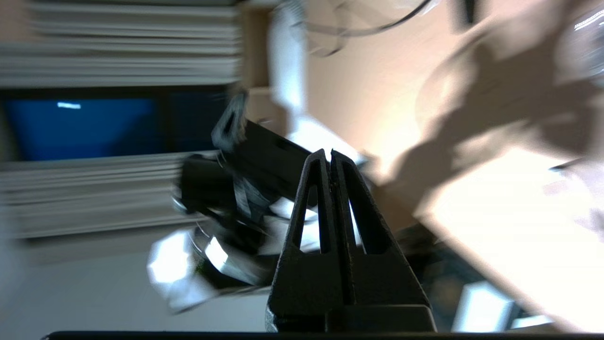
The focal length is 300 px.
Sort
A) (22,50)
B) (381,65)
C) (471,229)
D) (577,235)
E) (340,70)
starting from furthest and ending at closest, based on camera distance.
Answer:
(22,50) → (340,70) → (381,65) → (471,229) → (577,235)

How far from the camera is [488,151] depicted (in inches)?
14.93

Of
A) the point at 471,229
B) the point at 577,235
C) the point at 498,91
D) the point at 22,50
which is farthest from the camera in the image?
the point at 22,50

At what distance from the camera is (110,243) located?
2.37m

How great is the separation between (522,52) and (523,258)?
227mm

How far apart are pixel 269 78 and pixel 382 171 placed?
6.021 feet

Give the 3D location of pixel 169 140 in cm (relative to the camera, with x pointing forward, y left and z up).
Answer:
(242.7, 106.3, 25.8)

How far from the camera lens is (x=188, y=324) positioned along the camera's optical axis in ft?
6.18

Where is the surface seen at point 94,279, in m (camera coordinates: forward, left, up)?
(2.141, 1.470, -0.752)

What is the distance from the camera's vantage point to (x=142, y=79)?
2086mm

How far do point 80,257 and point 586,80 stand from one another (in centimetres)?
294.0

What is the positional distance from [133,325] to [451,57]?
2.21m

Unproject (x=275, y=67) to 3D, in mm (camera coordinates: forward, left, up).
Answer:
(2150, 194, 739)

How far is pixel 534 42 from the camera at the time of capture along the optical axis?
31.5 centimetres

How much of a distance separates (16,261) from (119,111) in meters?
1.27

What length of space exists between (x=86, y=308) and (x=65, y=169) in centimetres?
95.4

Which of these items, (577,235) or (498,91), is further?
(498,91)

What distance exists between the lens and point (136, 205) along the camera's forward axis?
2339 mm

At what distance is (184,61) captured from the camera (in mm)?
2106

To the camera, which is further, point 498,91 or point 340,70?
point 340,70

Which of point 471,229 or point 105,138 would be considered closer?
point 471,229

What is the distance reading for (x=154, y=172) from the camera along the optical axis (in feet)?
7.50

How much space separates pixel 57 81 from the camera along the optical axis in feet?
6.42
